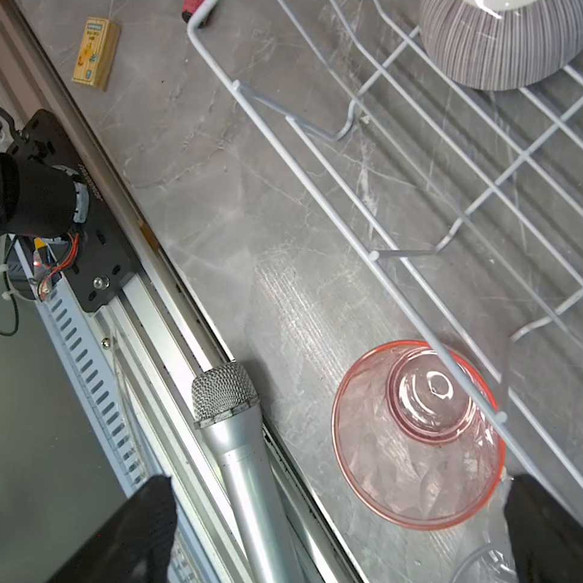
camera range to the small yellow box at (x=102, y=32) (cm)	38.1
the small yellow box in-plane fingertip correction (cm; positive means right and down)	-22.5, -10.0
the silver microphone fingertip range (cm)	21.4
